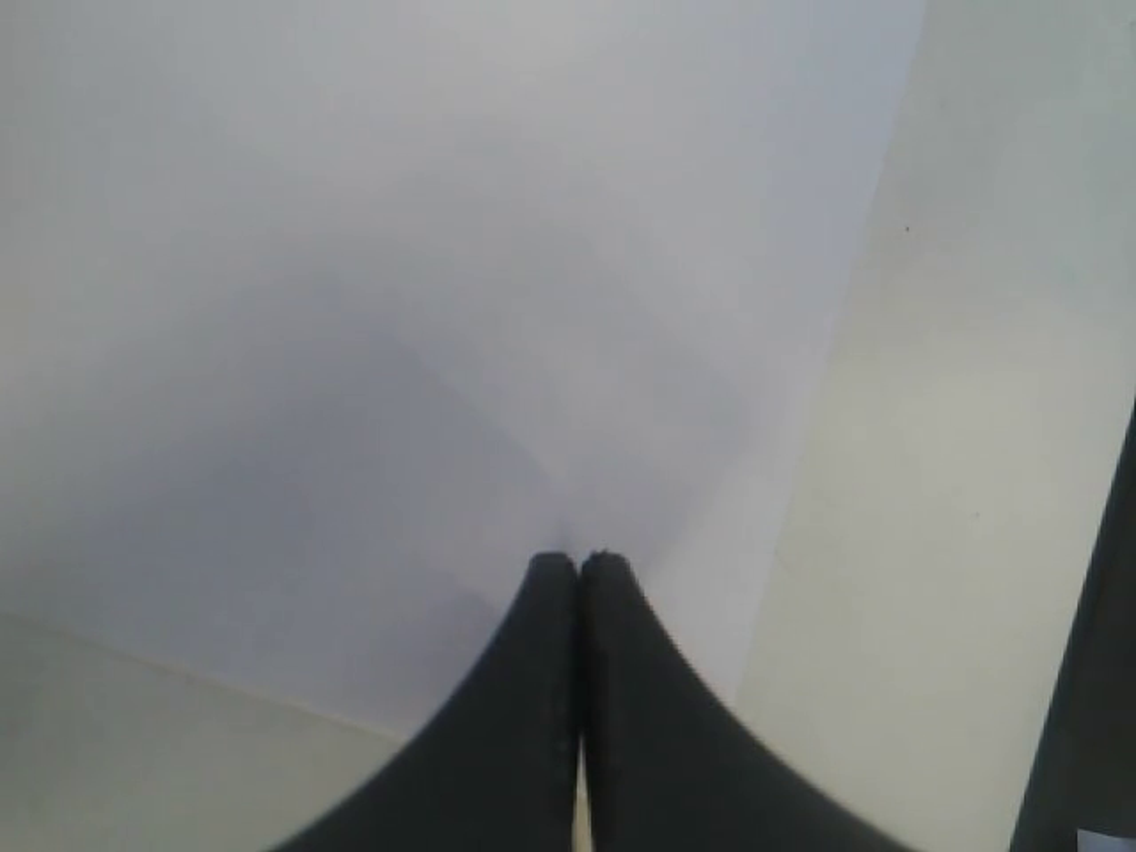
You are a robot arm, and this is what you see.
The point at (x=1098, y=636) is 0.0 centimeters above the tabletop.
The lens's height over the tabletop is 11.4 centimeters.
